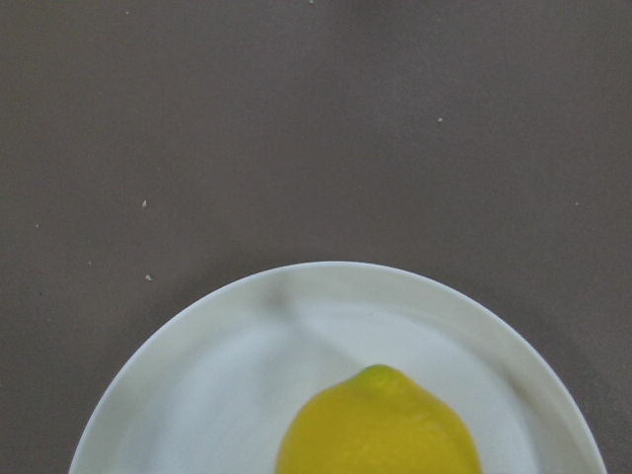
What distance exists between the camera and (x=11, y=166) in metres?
0.19

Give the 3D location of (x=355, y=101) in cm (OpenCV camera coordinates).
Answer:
(1.6, -5.9, 19.4)

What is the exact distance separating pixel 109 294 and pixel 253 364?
6.6 centimetres

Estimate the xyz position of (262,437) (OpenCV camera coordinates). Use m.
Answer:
(-0.019, 0.069, 0.161)

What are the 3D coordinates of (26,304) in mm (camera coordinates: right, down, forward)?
(-116, 26, 183)

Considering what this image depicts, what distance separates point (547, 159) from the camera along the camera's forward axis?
0.19m

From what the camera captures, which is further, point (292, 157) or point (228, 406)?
point (292, 157)

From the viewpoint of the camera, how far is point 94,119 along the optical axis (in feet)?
0.64

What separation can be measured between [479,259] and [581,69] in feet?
0.31

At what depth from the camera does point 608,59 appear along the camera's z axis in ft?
0.64

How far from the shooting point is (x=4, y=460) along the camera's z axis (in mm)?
172

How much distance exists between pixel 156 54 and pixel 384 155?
0.11 m

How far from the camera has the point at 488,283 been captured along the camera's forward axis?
0.18 m

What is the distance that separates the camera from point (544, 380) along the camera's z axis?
153mm

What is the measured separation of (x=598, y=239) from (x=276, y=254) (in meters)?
0.13

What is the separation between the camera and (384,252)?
18.2cm

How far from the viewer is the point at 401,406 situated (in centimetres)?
15.2

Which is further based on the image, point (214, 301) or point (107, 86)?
point (107, 86)

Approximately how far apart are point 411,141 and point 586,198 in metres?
0.07

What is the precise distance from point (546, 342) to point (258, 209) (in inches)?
4.84

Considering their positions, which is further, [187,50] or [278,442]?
[187,50]
